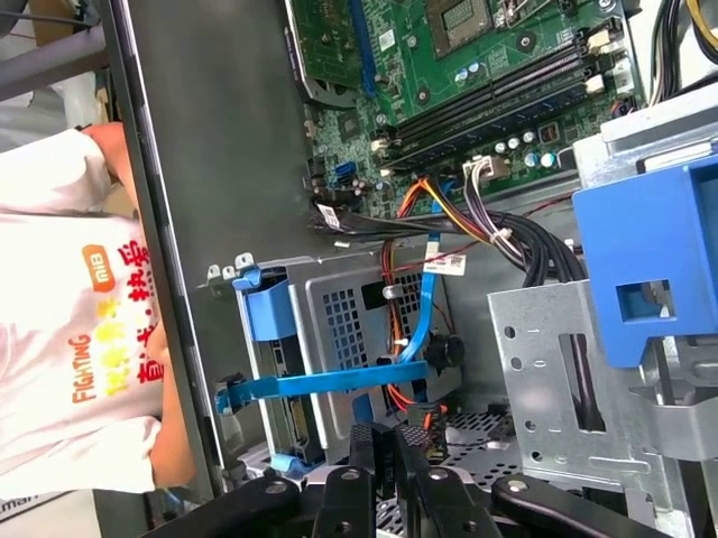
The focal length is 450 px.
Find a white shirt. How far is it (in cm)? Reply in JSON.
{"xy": [67, 337], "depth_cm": 63.9}
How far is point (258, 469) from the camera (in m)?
0.260
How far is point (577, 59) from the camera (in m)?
0.236
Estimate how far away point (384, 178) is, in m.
0.344
